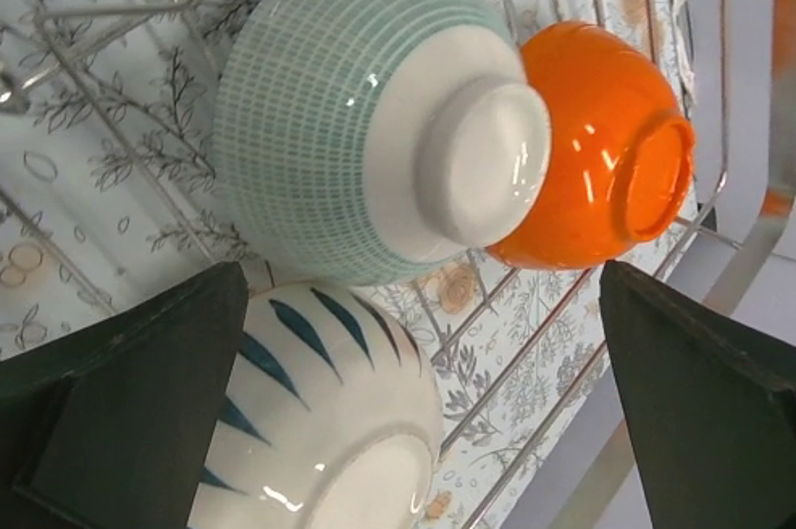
Aligning the TCP with the orange bowl at (617, 181) requires a shift to the right.
The straight-line distance between the gripper tips and the patterned bowl at (385, 137) is 3.4 centimeters.
The orange bowl at (617, 181) lies ahead of the gripper tips, along the gripper axis, by 7.7 centimeters.
